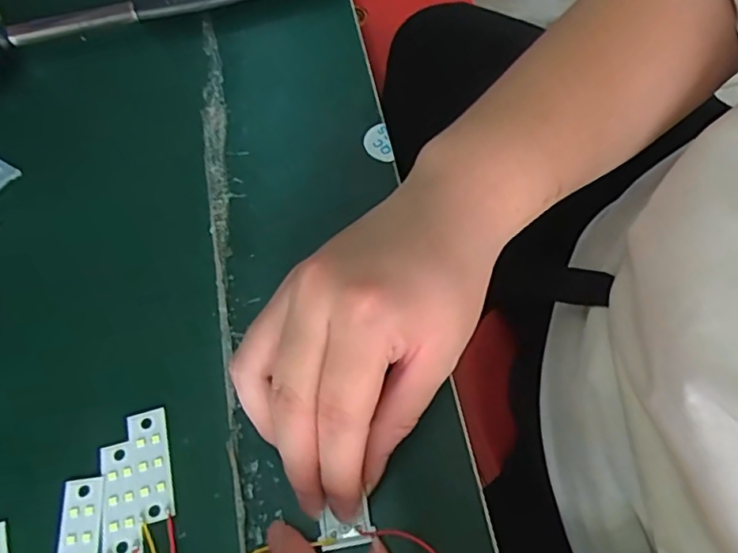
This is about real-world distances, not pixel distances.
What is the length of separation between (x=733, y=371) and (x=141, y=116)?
39.9 cm

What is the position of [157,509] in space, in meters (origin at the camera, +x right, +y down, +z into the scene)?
(-0.087, 0.096, 0.250)

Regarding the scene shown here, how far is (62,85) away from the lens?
0.392 m

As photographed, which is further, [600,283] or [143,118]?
[143,118]

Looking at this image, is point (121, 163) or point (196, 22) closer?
point (196, 22)

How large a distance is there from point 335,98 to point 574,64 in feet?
0.462

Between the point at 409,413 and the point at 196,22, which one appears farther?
the point at 196,22

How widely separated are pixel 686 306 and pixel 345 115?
0.210m

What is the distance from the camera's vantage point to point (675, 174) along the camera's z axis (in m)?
0.284

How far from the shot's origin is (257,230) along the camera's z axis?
30.8 centimetres

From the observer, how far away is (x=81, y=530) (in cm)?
24.7

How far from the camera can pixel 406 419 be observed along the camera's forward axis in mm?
239

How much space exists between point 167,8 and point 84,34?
0.056 metres

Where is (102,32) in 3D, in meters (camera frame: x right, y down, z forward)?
(-0.170, -0.156, 0.372)

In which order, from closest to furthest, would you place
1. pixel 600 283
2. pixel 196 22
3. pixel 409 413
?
pixel 409 413 < pixel 600 283 < pixel 196 22

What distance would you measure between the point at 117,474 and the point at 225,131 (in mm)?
188

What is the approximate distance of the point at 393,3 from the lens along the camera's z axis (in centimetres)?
77.0

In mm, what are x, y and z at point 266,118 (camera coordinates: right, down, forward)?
(-62, -95, 348)

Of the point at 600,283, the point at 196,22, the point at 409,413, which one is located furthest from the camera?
the point at 196,22

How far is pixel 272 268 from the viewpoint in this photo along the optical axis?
11.74 inches

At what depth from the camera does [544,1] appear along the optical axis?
1522mm

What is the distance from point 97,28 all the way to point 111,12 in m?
0.015

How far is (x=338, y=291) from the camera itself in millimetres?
213
